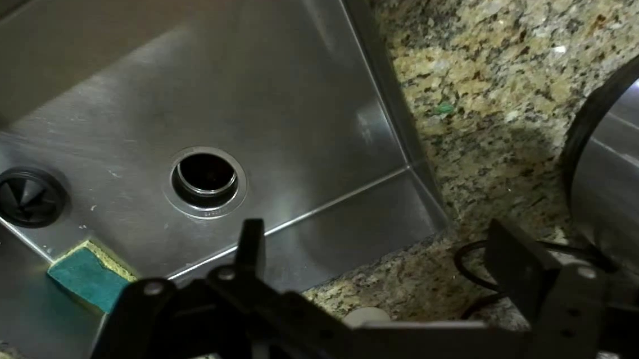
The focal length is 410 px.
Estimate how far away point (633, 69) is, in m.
0.362
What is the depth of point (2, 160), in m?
0.533
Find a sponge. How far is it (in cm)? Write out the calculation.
Position in the image: (88, 279)
Opposite edges: (75, 295), (107, 254)
Size in pixels = sqrt((107 - 75)^2 + (295 - 254)^2) = 52 px
Actual size: about 8.0 cm
Depth = focal length * actual size / size in pixels = 410 * 8.0 / 52 = 63.1 cm
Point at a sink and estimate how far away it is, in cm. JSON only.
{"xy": [288, 105], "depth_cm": 54.2}
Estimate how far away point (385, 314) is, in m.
0.496
